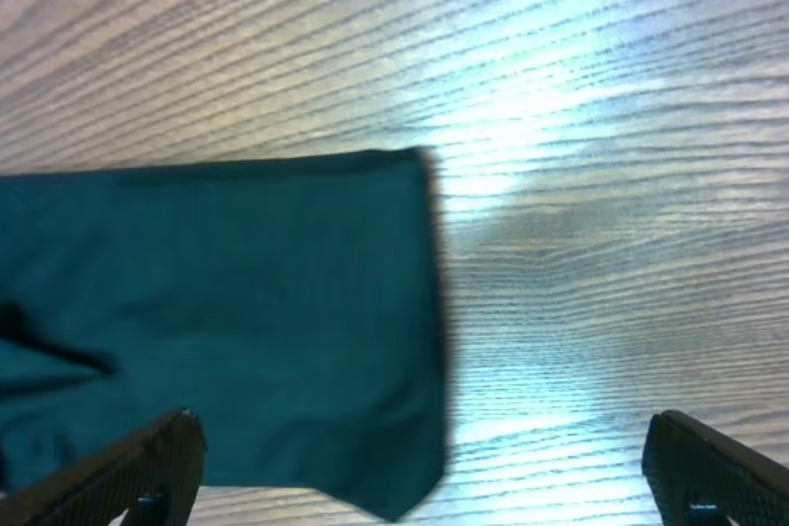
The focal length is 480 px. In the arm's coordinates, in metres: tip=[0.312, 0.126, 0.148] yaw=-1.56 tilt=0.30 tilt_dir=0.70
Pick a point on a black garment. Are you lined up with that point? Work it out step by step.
Black garment: pixel (215, 290)
Spot straight below the gripper: (483, 269)
Error right in the image ≈ -0.160 m
Error up in the image ≈ -0.020 m
Image right, in the arm's axes = (cos(yaw), sin(yaw)) = (cos(-1.56), sin(-1.56)) = (0.011, -1.000)
Image up, in the arm's axes = (-sin(yaw), cos(yaw)) = (1.000, 0.011)
Move = error right × image right + error up × image up = -0.160 × (0.011, -1.000) + (-0.020) × (1.000, 0.011) = (-0.022, 0.160) m
Target = tip + move = (0.312, 0.126) + (-0.022, 0.160) = (0.290, 0.286) m
Length of the move = √((-0.022)² + 0.160²) = 0.162 m
Lined up (within 0.02 m)? 0.162 ≥ 0.02, so no
